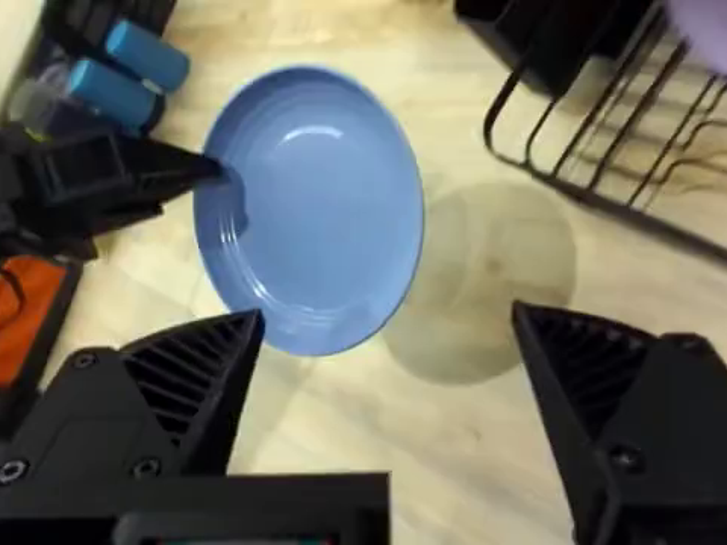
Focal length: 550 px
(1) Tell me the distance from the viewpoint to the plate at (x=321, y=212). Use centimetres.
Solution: Close to 35.5 centimetres.
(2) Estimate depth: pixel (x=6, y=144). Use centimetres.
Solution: It's 32.0 centimetres away.
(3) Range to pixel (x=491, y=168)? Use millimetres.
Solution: 474 millimetres from the camera.
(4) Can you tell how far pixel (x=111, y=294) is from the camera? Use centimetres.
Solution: The depth is 82.2 centimetres.
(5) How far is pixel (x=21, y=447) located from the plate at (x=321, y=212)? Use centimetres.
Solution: Around 24.8 centimetres, point to point.
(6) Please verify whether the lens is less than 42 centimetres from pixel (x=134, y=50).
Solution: No.
